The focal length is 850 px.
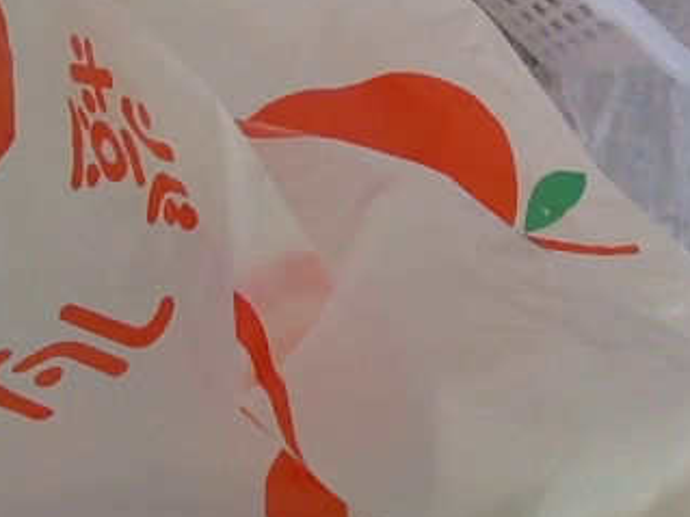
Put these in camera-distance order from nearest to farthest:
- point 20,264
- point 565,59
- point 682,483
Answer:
point 682,483
point 20,264
point 565,59

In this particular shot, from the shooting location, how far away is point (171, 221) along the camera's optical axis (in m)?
0.263

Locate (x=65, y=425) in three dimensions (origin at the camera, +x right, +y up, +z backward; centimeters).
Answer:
(-8.3, -4.9, -26.9)

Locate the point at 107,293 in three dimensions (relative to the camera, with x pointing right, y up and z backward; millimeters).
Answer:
(-72, -10, -272)

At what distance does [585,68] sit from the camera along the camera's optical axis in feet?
1.206

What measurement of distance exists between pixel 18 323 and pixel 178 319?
0.048 meters

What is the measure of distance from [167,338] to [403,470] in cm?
19.3

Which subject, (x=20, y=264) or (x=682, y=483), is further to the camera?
(x=20, y=264)

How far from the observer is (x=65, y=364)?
0.890ft

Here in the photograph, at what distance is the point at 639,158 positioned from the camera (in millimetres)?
415

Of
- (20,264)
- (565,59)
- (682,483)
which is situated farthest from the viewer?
(565,59)

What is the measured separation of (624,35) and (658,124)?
0.400 ft

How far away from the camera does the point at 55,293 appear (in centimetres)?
27.2

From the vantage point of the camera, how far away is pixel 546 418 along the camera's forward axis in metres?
0.085

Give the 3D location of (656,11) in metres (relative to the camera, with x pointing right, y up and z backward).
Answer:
(0.147, 0.117, -0.380)

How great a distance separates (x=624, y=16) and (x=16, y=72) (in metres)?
0.205

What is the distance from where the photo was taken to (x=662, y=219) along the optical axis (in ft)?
1.362

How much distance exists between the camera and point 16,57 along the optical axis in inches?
10.88

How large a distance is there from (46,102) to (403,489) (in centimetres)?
22.5

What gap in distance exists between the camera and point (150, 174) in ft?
0.863
